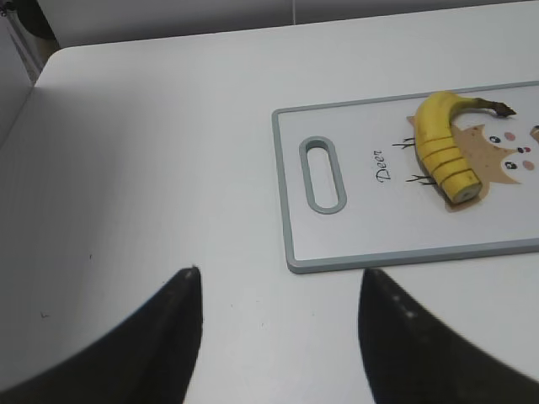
> am i left of the board seen at (360, 208)
Yes.
> Suppose you drive the end effector forward by 20 centimetres. Would you still come up short of the board seen at (360, 208)?
Yes.
